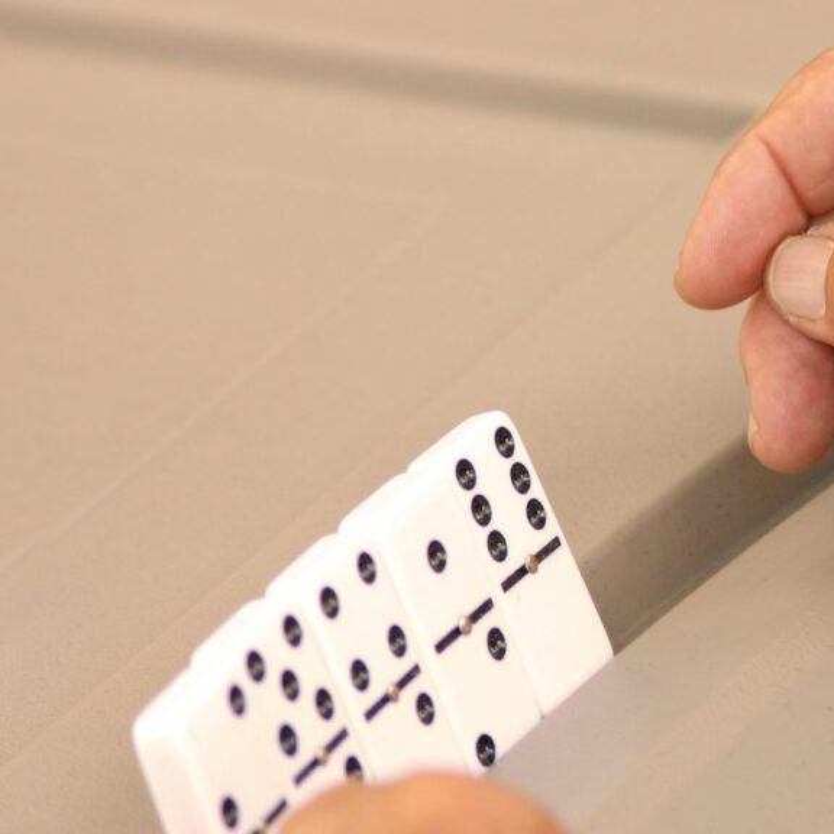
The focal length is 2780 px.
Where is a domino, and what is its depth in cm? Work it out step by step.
Position in the image: (520, 550)
Endpoints: (465, 423), (579, 684)
Size in the image = √((579 − 465)² + (684 − 423)²) = 285 px
Actual size ≈ 4.4 cm
Depth = focal length × actual size / size in the image = 2780 × 4.4 / 285 = 42.9 cm
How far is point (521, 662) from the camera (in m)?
0.43
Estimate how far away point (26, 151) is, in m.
0.58
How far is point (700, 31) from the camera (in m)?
0.58
